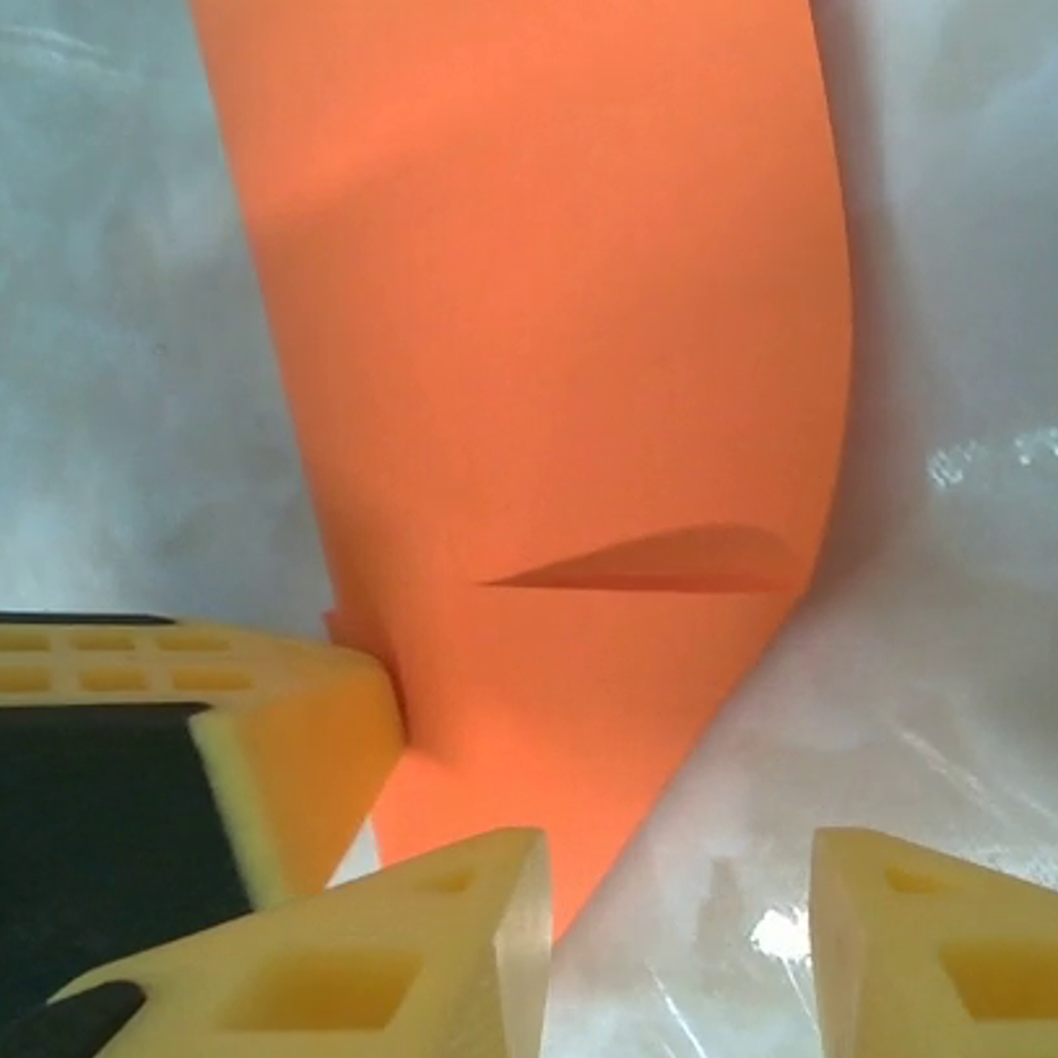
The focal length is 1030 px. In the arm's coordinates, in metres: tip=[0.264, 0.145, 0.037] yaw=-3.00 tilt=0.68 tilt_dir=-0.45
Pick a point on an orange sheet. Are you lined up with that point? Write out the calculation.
Orange sheet: pixel (516, 81)
Going straight down, the gripper lands at: (836, 766)
Gap right in the picture ≈ -0.045 m
Gap up in the picture ≈ 0.085 m
Picture right, in the arm's axes = (cos(yaw), sin(yaw)) = (cos(-3.00), sin(-3.00)) = (-0.990, -0.141)
Picture up, in the arm's axes = (-sin(yaw), cos(yaw)) = (0.141, -0.990)
Move = gap right × picture right + gap up × picture up = -0.045 × (-0.990, -0.141) + 0.085 × (0.141, -0.990) = (0.057, -0.078) m
Target = tip + move = (0.264, 0.145) + (0.057, -0.078) = (0.321, 0.067) m
Length of the move = √(0.057² + (-0.078)²) = 0.097 m
Lined up (within 0.02 m)? 0.097 ≥ 0.02, so no
